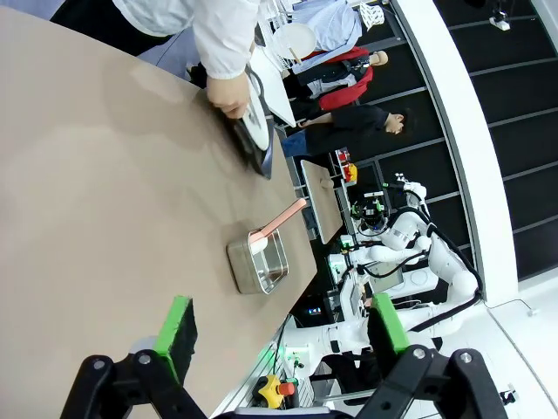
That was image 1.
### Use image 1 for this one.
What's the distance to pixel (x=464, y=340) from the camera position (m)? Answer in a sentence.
Seen from the camera, pixel (x=464, y=340) lies at a depth of 3.19 metres.

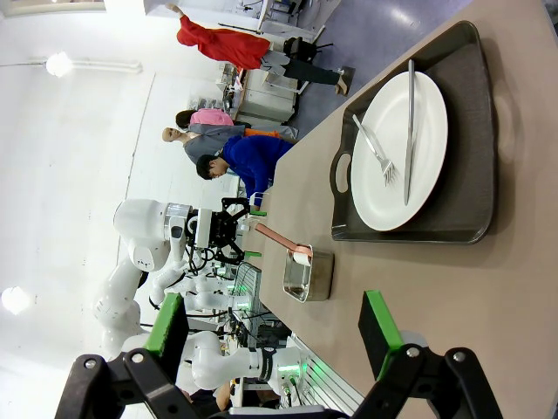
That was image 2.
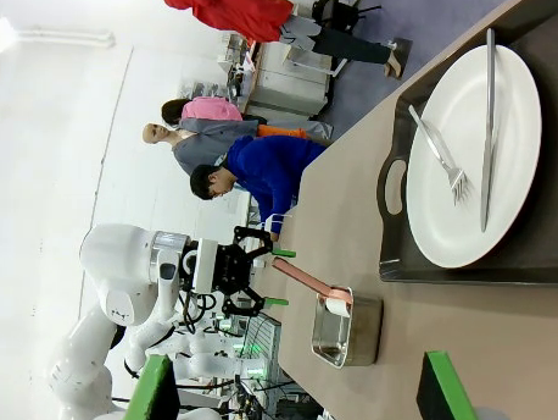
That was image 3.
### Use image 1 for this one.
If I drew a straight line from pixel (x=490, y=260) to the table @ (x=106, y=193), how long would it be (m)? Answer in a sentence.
From pixel (x=490, y=260) to the table @ (x=106, y=193) it is 4.50 metres.

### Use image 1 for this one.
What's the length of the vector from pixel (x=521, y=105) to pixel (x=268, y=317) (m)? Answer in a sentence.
Pixel (x=521, y=105) and pixel (x=268, y=317) sit about 4.63 metres from each other.

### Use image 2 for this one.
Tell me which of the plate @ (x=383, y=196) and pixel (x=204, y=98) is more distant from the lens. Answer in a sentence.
Between the plate @ (x=383, y=196) and pixel (x=204, y=98), the object deeper in the scene is pixel (x=204, y=98).

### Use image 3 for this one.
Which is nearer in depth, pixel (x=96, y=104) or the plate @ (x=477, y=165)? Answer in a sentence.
Depth-wise, of pixel (x=96, y=104) and the plate @ (x=477, y=165), the nearer is the plate @ (x=477, y=165).

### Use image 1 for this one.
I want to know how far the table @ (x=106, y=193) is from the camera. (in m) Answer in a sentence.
Looking through the camera, the table @ (x=106, y=193) is about 0.35 metres away.

